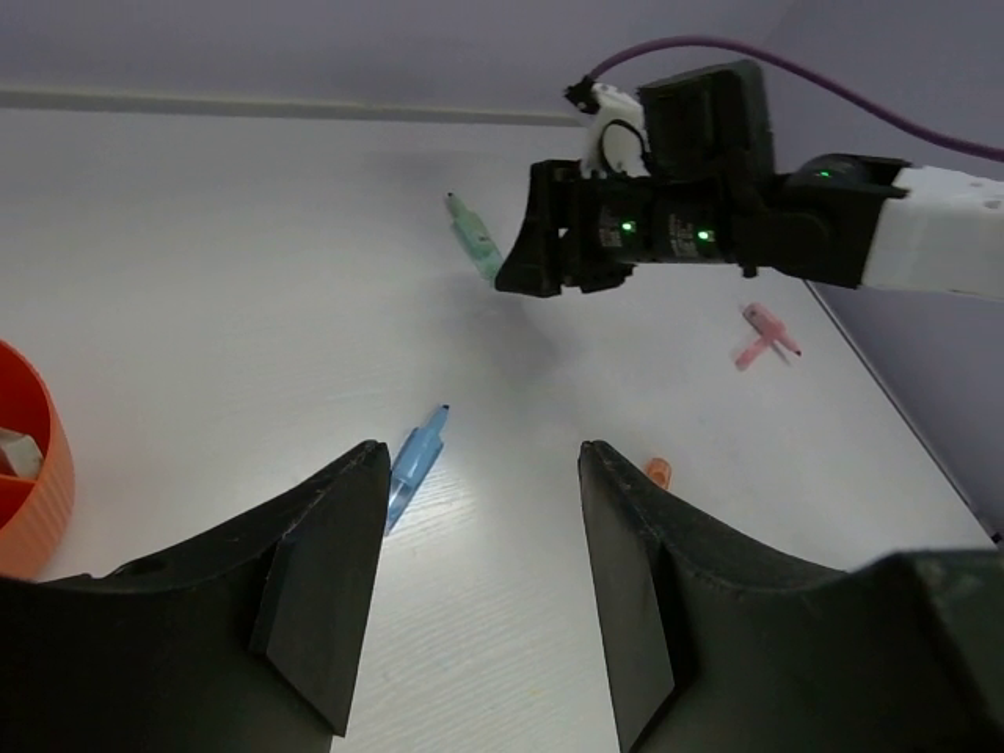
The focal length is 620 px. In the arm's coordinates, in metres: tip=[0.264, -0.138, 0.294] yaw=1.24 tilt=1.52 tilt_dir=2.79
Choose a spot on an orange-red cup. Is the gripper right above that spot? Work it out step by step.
Orange-red cup: pixel (36, 505)
Spot straight below the gripper: (326, 670)
Gap right in the picture ≈ -0.151 m
Gap up in the picture ≈ 0.045 m
Picture right, in the arm's axes = (cos(yaw), sin(yaw)) = (cos(1.24), sin(1.24)) = (0.325, 0.946)
Picture up, in the arm's axes = (-sin(yaw), cos(yaw)) = (-0.946, 0.325)
Move = gap right * picture right + gap up * picture up = -0.151 * (0.325, 0.946) + 0.045 * (-0.946, 0.325) = (-0.092, -0.128) m
Goal = tip + move = (0.264, -0.138) + (-0.092, -0.128) = (0.172, -0.266) m
Distance to move = sqrt((-0.092)^2 + (-0.128)^2) = 0.158 m
Lined up (within 0.02 m)? 0.158 >= 0.02, so no
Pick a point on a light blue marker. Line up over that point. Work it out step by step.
Light blue marker: pixel (424, 446)
Spot straight below the gripper: (326, 670)
Gap right in the picture ≈ 0.043 m
Gap up in the picture ≈ 0.152 m
Picture right, in the arm's axes = (cos(yaw), sin(yaw)) = (cos(1.24), sin(1.24)) = (0.325, 0.946)
Picture up, in the arm's axes = (-sin(yaw), cos(yaw)) = (-0.946, 0.325)
Move = gap right * picture right + gap up * picture up = 0.043 * (0.325, 0.946) + 0.152 * (-0.946, 0.325) = (-0.130, 0.090) m
Goal = tip + move = (0.264, -0.138) + (-0.130, 0.090) = (0.134, -0.048) m
Distance to move = sqrt((-0.130)^2 + 0.090^2) = 0.158 m
Lined up before the move (within 0.02 m)? 0.158 >= 0.02, so no
